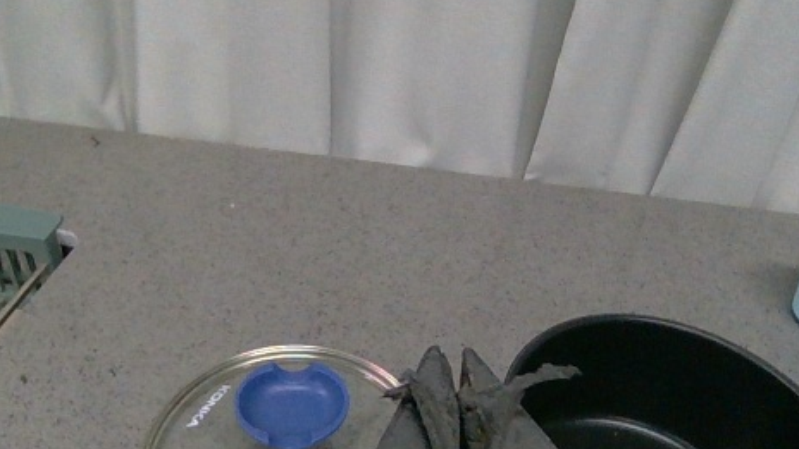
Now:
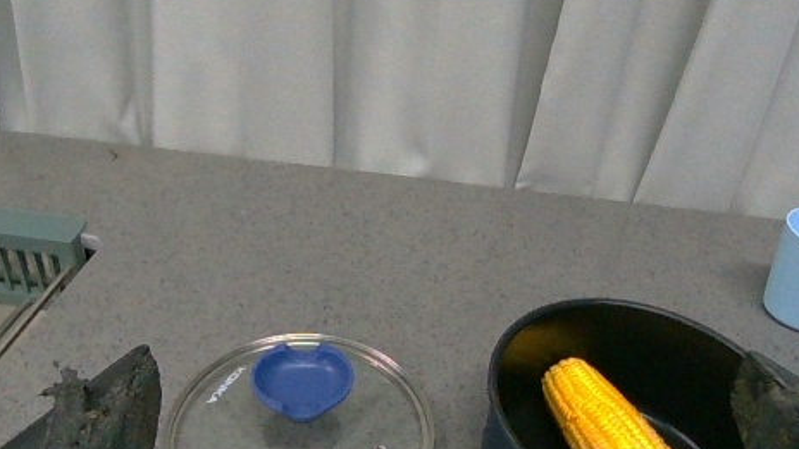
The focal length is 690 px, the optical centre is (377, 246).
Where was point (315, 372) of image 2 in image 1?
[307, 395]
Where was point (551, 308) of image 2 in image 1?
[572, 326]
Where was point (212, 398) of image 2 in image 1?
[193, 421]
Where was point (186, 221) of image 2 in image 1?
[171, 215]
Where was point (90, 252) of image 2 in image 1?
[67, 249]
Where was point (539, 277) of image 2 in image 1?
[551, 280]
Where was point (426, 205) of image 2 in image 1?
[429, 199]
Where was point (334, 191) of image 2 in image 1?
[331, 183]
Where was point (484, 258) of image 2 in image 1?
[492, 258]
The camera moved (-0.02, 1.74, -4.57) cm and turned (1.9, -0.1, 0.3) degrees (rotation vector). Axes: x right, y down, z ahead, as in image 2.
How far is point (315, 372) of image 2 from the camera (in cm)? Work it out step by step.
Same point in image 1: (307, 395)
Lens distortion: small
Corrected for the turn = (307, 395) rotated by (-1.9, 0.1, -0.3) degrees = (309, 419)
Shift in y = 419 - 372 = 47 px
Pixels from centre = 419 - 246 = 173 px
Depth = (focal length · move down - pixels from centre · move ahead) / shift = (690 · 1.74 - 173 · (-4.57)) / 47 = (1200.6 - (-790.61)) / 47 = 1991.21 / 47 = 42.4 cm
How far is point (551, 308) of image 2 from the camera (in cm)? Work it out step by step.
Same point in image 1: (572, 326)
Lens distortion: small
Corrected for the turn = (572, 326) rotated by (-1.9, 0.1, -0.3) degrees = (575, 348)
Shift in y = 348 - 308 = 40 px
Pixels from centre = 348 - 246 = 102 px
Depth = (focal length · move down - pixels from centre · move ahead) / shift = (690 · 1.74 - 102 · (-4.57)) / 40 = (1200.6 - (-466.14)) / 40 = 1666.74 / 40 = 41.7 cm
